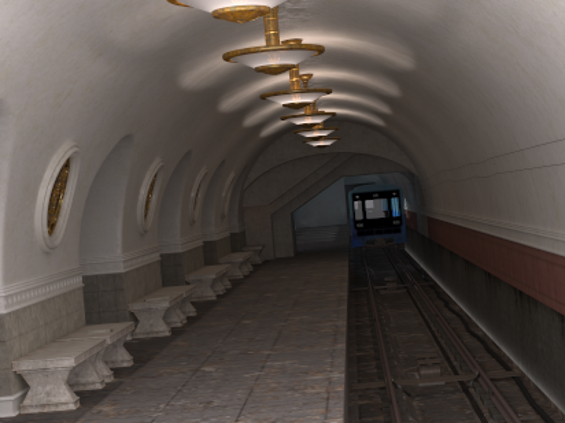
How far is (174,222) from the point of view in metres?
23.6

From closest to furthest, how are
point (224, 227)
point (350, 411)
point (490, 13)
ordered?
point (490, 13), point (350, 411), point (224, 227)

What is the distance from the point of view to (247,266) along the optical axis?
32548 mm

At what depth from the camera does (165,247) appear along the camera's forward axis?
23585 millimetres

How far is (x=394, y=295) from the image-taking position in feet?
113

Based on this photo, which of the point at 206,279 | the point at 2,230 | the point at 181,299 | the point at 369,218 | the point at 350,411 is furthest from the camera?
the point at 369,218

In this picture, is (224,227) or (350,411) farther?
(224,227)

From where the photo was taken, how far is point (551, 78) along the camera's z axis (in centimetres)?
1040

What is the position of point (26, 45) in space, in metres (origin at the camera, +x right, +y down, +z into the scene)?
(-2.05, -1.33, 9.82)

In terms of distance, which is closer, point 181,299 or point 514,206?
point 514,206

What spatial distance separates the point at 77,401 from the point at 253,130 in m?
17.3

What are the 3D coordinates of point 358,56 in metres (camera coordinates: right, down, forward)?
(1.15, -2.33, 18.24)

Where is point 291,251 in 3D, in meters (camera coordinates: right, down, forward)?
(0.29, 1.26, 38.51)

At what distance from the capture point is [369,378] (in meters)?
18.7

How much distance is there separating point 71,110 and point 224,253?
1876 centimetres

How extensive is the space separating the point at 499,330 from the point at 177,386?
9.39 metres

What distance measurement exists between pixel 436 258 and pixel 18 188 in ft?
80.4

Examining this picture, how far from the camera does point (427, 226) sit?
37.0m

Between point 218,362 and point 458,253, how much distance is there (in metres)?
13.1

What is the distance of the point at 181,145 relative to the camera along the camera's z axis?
68.1 ft

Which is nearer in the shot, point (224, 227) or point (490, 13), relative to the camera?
point (490, 13)

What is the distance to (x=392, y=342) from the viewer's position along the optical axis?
23.2 metres

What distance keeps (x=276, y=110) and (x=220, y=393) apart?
52.7ft
